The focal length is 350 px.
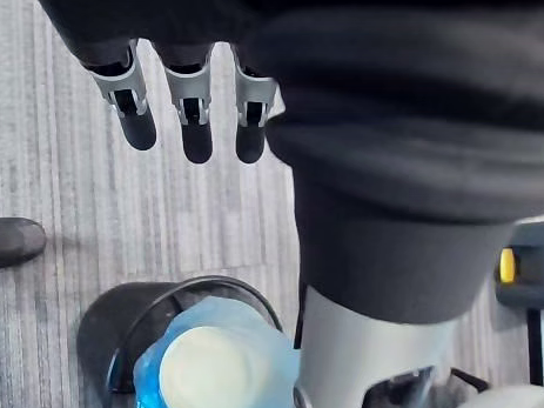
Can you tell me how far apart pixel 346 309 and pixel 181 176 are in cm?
57.5

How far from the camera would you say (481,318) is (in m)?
1.26

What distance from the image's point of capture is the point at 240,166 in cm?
68.7

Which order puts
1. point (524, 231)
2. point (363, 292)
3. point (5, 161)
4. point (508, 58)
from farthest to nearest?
point (524, 231)
point (5, 161)
point (363, 292)
point (508, 58)

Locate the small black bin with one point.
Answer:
[113, 342]

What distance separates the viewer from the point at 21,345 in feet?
1.55

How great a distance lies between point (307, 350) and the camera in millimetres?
84

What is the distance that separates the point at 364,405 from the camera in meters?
0.08

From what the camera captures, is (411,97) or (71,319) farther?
(71,319)

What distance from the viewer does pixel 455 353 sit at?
3.718 ft

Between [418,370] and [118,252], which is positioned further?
[118,252]

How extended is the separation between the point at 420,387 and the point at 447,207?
0.163 feet

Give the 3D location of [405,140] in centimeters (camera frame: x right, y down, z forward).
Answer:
(2.0, -0.9, 5.3)

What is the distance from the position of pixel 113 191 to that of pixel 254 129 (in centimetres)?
46.2

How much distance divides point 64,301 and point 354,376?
1.774 feet

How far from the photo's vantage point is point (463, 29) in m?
0.04

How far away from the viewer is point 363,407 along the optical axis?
8.2 cm

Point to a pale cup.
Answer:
(207, 374)

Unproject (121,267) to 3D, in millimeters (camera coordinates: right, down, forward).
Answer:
(-236, 100, 547)
